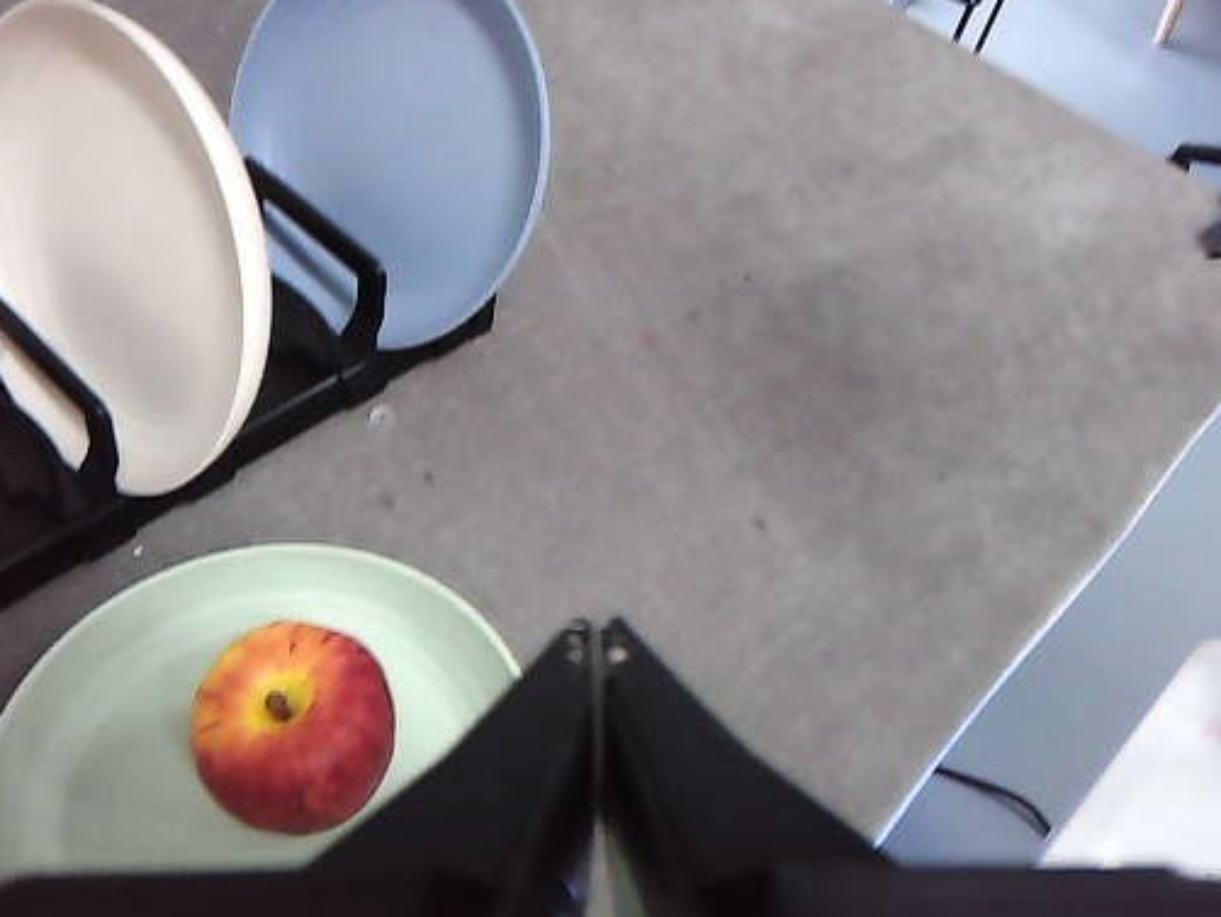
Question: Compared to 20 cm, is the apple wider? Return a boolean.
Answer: false

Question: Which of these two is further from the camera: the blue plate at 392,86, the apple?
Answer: the blue plate

